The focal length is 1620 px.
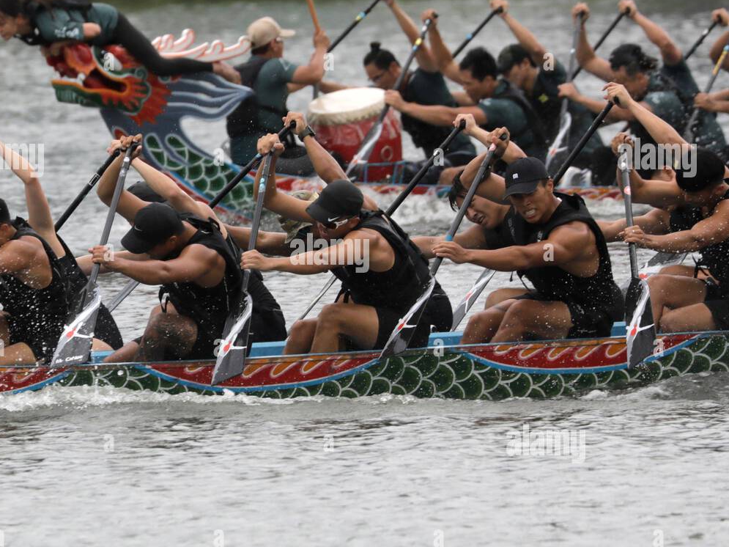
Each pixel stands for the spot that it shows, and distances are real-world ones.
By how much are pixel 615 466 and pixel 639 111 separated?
2.42m

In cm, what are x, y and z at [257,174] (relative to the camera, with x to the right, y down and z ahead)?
(-66, -60, 995)

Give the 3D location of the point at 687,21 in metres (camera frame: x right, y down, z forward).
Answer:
(4.91, -3.83, 24.82)

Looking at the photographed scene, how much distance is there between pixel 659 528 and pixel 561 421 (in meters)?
1.47

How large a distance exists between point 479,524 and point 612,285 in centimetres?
213

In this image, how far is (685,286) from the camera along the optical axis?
956 centimetres

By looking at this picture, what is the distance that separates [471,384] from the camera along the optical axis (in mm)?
9299

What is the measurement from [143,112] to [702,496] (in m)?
7.83

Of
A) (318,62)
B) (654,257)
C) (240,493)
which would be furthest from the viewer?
(318,62)

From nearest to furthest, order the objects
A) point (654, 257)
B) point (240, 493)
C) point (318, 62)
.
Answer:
point (240, 493)
point (654, 257)
point (318, 62)

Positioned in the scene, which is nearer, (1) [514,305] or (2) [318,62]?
(1) [514,305]

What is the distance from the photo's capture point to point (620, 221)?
32.7 feet

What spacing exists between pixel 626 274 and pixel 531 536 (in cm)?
550

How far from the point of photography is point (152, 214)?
8925mm

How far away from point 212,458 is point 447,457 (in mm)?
1269

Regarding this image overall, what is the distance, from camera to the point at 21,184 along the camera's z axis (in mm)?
17356

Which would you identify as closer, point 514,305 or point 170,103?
point 514,305

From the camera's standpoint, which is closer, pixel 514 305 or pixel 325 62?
pixel 514 305

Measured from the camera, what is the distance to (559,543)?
751 centimetres

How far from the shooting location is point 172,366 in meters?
9.17

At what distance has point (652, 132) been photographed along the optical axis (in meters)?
9.73

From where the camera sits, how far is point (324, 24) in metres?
25.9

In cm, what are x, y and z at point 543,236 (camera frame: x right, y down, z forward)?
(99, -21, 904)
